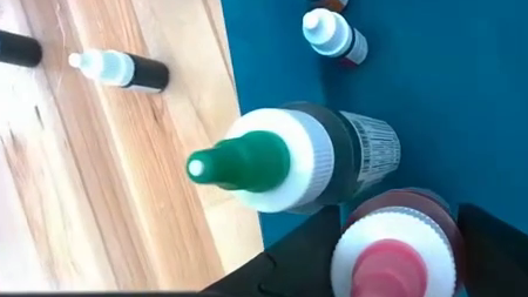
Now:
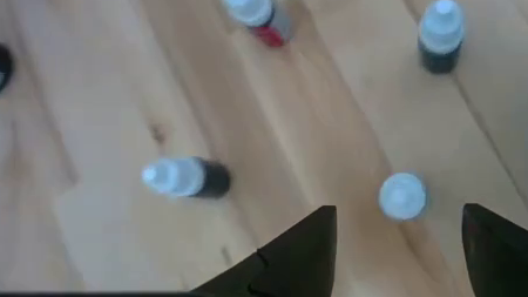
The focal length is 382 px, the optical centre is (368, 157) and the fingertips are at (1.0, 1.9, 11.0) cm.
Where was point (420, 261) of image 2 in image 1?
[160, 128]
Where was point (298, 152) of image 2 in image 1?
[88, 34]
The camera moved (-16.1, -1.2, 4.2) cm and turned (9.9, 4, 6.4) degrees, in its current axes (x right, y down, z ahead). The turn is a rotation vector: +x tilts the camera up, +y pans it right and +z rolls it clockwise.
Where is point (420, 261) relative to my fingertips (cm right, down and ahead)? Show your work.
Match in image 1: (160, 128)
Lens distortion: small
Corrected for the turn = (160, 128) rotated by (-9.9, -4, -6.4) degrees = (124, 220)
Shift in x = 124 - 420 = -296 px
Pixels from centre = 124 - 368 = -244 px
Depth = (focal length * move right - pixels from centre * move ahead) / shift = (382 * (-16.1) - (-244) * 4.2) / (-296) = (-6150.2 - (-1024.8)) / (-296) = -5125.4 / (-296) = 17.3 cm
Right of the camera = (x - centre x) * depth / focal length = (420 - 368) * 17.3 / 382 = 2.4 cm
Down from the camera = (y - centre y) * depth / focal length = (261 - 157) * 17.3 / 382 = 4.7 cm
Offset = (right, down, depth) - fingertips = (2.4, 4.7, 17.3) - (1.0, 1.9, 11.0) = (1.4, 2.8, 6.3) cm
Would the fingertips close on that exact spot? no
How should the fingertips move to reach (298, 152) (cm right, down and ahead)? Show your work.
Match in image 1: (88, 34)
Lens distortion: small
Corrected for the turn = (88, 34) rotated by (-9.9, -4, -6.4) degrees = (46, 132)
Shift in x = 46 - 298 = -252 px
Pixels from centre = 46 - 368 = -322 px
Depth = (focal length * move right - pixels from centre * move ahead) / shift = (382 * (-16.1) - (-322) * 4.2) / (-252) = (-6150.2 - (-1352.4)) / (-252) = -4797.8 / (-252) = 19.0 cm
Right of the camera = (x - centre x) * depth / focal length = (298 - 368) * 19.0 / 382 = -3.5 cm
Down from the camera = (y - centre y) * depth / focal length = (152 - 157) * 19.0 / 382 = -0.2 cm
Offset = (right, down, depth) - fingertips = (-3.5, -0.2, 19.0) - (1.0, 1.9, 11.0) = (-4.5, -2.1, 8.0) cm
Would the fingertips close on that exact spot? no
